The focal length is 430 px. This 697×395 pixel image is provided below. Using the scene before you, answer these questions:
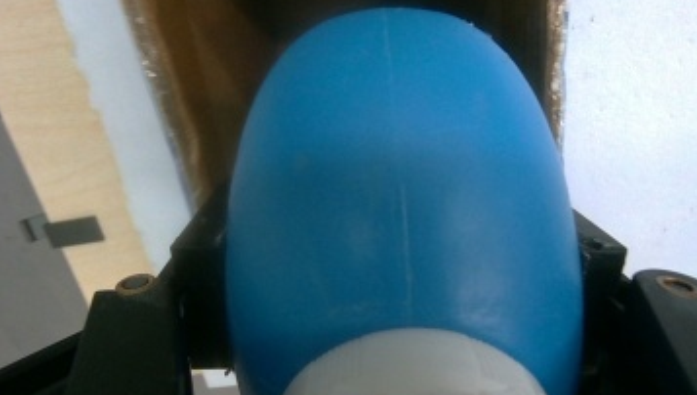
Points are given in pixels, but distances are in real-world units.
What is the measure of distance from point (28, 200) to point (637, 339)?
4.100ft

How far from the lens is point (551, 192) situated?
0.239 feet

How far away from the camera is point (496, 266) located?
6.5 cm

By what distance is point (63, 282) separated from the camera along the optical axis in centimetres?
109.2

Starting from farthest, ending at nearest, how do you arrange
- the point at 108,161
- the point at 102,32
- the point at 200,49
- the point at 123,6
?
the point at 108,161 > the point at 102,32 > the point at 200,49 > the point at 123,6

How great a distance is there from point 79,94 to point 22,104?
45 mm

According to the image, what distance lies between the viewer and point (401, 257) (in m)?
0.064

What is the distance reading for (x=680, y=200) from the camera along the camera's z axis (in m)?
0.285

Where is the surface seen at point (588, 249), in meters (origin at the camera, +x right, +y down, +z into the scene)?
(0.044, 0.009, 0.079)

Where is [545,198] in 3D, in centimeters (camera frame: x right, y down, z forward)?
(3.3, 0.0, 7.2)

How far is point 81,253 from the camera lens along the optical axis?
330 millimetres

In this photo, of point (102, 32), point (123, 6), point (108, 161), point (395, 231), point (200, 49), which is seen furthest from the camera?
point (108, 161)

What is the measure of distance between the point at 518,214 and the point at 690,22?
266 millimetres

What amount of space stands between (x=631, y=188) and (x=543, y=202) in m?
0.262

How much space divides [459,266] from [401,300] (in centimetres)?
1.0

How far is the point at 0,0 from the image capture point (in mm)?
265

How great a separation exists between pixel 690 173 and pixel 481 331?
298mm

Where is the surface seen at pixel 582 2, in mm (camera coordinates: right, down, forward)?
(134, -111, 243)

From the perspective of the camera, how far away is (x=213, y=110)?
13.2 cm

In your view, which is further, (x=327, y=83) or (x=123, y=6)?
(x=123, y=6)

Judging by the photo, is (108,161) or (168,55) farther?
(108,161)

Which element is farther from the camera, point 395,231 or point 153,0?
point 153,0

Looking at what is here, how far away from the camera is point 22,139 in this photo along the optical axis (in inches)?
11.76
